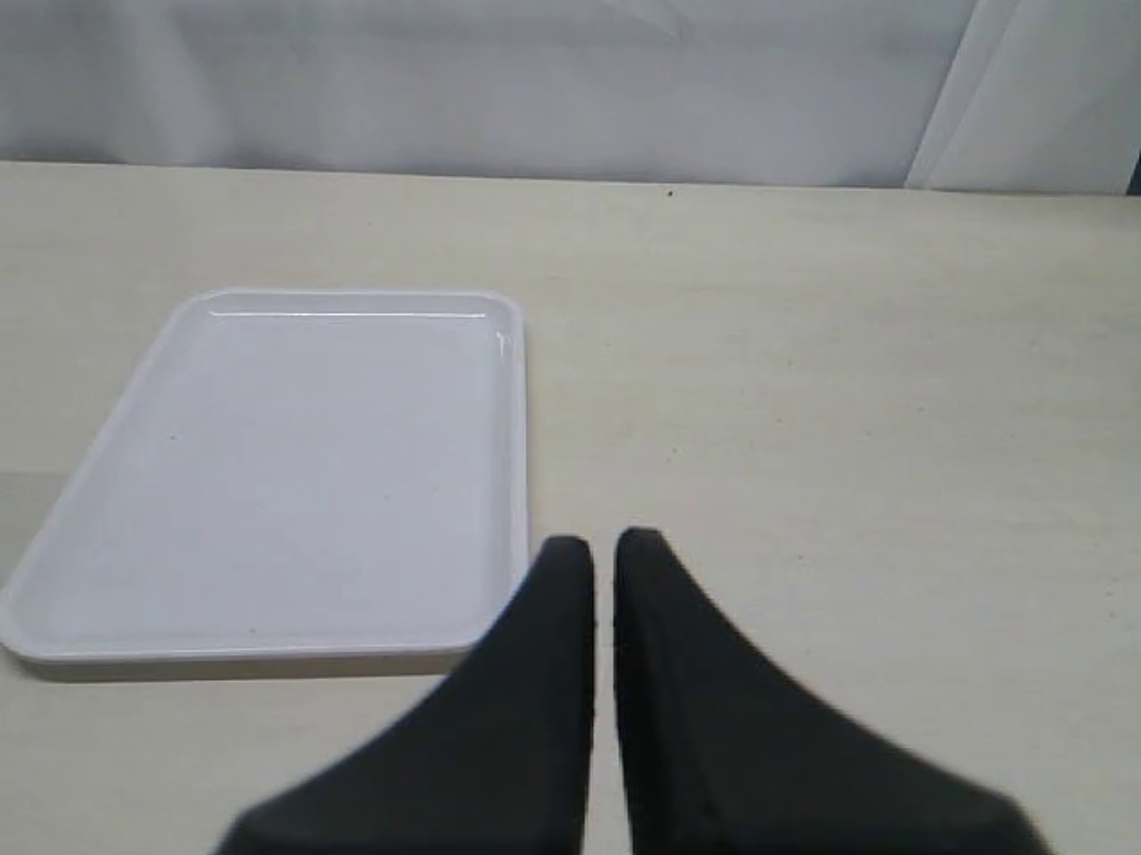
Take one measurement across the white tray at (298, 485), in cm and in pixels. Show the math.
Physical size ~ 19.8 cm
Edge pixels: (71, 478), (524, 472)
Size in the image = sqrt((524 - 71)**2 + (478 - 472)**2) = 453 px
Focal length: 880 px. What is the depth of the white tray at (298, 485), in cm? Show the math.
Distance = focal length * physical size / size in the image = 880 * 19.8 / 453 = 38.5 cm
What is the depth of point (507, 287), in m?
0.565
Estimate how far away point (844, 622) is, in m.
0.355
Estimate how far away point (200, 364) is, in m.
0.476
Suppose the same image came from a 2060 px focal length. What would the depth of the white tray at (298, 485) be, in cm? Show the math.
Distance = focal length * physical size / size in the image = 2060 * 19.8 / 453 = 90.0 cm
